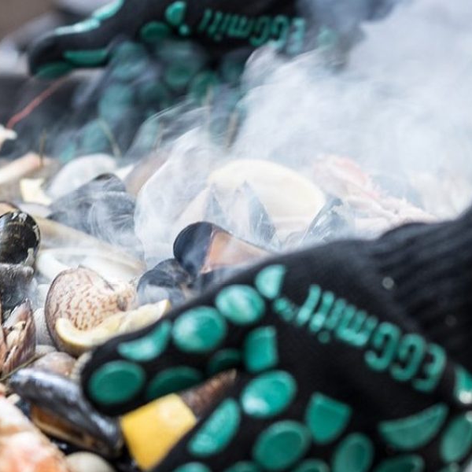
(1) What's the z-distance of the lemon slice near 107,327 from the camera?
Solution: roughly 22.3 in
